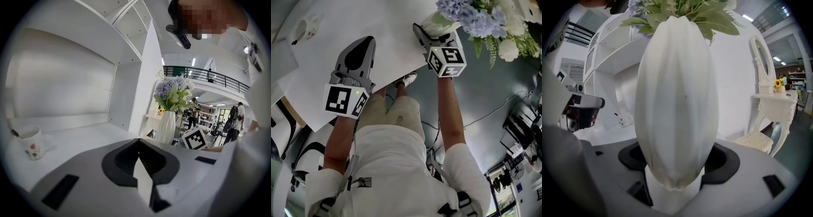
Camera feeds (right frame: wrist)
**What depth does the camera see point (638, 60) at? Reply in plain English.**
The z-distance from the camera to point (638, 60) is 0.449 metres.

**Measure the straight-line distance from point (632, 107) to point (624, 102). Reply in plain English.**
The real-world distance between point (632, 107) and point (624, 102) is approximately 0.117 metres.

**Estimate how far from the lens point (635, 85) is. Reply in plain English.**
Measured from the camera, point (635, 85) is 0.546 metres away.

**How far away from the viewer does point (729, 105) sit? Reply in plain English.**
The camera's distance to point (729, 105) comes out to 0.520 metres.

**Please tell me the depth of point (627, 60) as seen from the camera. Reply in plain English.**
Looking through the camera, point (627, 60) is about 0.383 metres away.

